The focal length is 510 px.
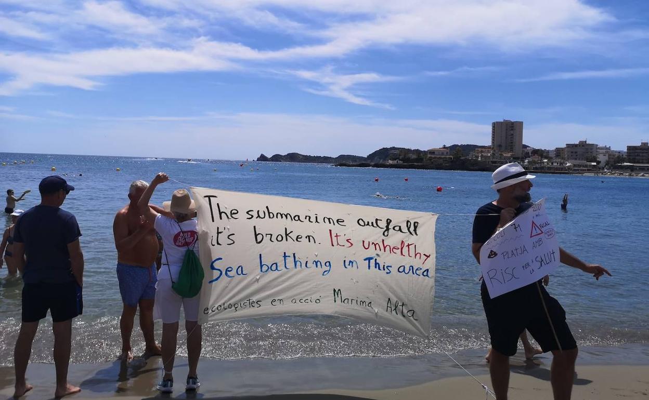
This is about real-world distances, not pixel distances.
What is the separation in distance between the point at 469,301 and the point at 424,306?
4.56m

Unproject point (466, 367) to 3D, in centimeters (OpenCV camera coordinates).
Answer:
(161, 189, 578)

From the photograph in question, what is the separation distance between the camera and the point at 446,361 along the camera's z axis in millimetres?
5895

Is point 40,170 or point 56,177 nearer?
point 56,177

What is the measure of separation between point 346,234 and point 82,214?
61.9ft

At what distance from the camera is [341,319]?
752 cm

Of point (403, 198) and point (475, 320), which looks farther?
point (403, 198)

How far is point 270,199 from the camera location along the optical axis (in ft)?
15.9

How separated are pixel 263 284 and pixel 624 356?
15.7 ft

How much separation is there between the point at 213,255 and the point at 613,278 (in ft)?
34.3

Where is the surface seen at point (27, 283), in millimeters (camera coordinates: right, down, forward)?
(-2537, 713, 4359)

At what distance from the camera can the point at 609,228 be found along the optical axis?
78.9ft

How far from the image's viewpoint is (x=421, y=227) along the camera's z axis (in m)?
4.90

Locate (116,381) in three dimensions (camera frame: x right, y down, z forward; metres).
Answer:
(-2.03, 1.77, 4.98)

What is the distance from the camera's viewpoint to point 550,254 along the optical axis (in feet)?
13.1

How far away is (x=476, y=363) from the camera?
5902 mm

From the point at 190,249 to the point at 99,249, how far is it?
952cm

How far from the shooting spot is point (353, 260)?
4840mm

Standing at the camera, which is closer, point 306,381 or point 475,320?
point 306,381

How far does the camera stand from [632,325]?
26.2 ft

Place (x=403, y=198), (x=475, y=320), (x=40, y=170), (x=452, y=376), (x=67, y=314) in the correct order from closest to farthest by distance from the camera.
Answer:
(x=67, y=314) → (x=452, y=376) → (x=475, y=320) → (x=403, y=198) → (x=40, y=170)

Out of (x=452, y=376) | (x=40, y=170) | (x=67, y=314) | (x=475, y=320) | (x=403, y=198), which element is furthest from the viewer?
(x=40, y=170)

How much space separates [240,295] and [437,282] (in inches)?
259
